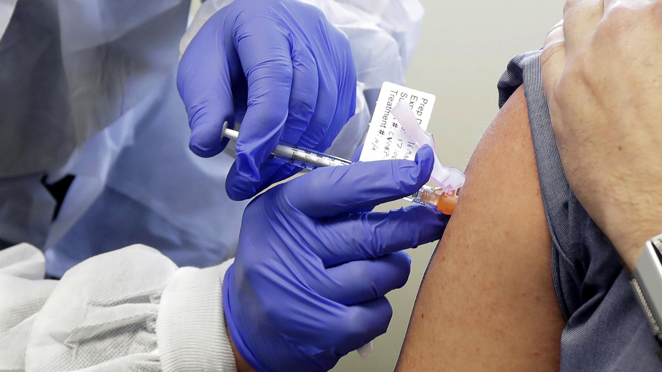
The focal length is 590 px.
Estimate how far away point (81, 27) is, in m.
0.36
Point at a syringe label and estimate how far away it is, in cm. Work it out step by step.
Pixel: (390, 127)
Opposite edges: (371, 161), (414, 89)
Size in the image = √((414 - 371)² + (161 - 89)²) = 84 px
Real size ≈ 4.1 cm
Distance = focal length × real size / size in the image = 590 × 4.1 / 84 = 28.8 cm
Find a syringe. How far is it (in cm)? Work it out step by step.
Pixel: (331, 161)
Opposite edges: (222, 132), (455, 205)
Size in the image = √((455 - 222)² + (205 - 132)²) = 244 px
Real size ≈ 13.0 cm
Distance = focal length × real size / size in the image = 590 × 13.0 / 244 = 31.4 cm
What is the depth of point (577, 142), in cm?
22.5
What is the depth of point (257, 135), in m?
0.29
